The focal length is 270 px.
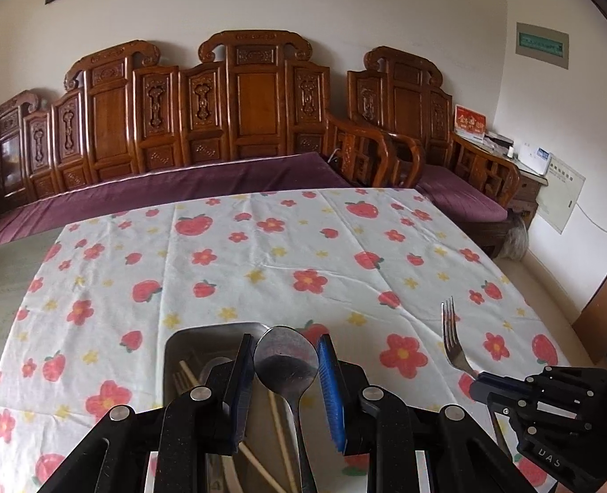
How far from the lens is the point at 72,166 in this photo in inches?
37.16

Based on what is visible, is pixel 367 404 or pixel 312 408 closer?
pixel 367 404

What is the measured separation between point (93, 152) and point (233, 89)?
28.82 inches

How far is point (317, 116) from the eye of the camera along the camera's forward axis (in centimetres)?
121.8

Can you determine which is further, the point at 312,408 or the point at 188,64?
the point at 188,64

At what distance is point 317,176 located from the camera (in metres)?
1.050

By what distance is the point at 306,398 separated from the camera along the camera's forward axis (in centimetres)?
27.2

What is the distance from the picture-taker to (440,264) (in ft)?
1.627

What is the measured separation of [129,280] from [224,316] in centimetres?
19.3

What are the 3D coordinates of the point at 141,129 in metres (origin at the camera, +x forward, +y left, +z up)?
(1.010, 0.724, 0.560)

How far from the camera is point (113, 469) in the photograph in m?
0.035

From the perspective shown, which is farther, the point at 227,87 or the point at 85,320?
the point at 227,87

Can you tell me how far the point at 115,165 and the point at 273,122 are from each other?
777mm

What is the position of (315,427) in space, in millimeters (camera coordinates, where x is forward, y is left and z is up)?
(244, -16, -192)

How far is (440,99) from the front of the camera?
4.315ft

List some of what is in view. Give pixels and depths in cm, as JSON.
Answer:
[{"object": "metal spoon", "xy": [288, 367], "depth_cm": 11.1}, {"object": "steel tray", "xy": [182, 341], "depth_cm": 26.9}, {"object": "fork", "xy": [452, 341], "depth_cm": 18.4}, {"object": "carved wooden sofa", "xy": [244, 106], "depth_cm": 111.4}]

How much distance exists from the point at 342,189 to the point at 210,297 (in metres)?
0.475

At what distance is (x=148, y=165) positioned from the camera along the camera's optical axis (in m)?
1.092
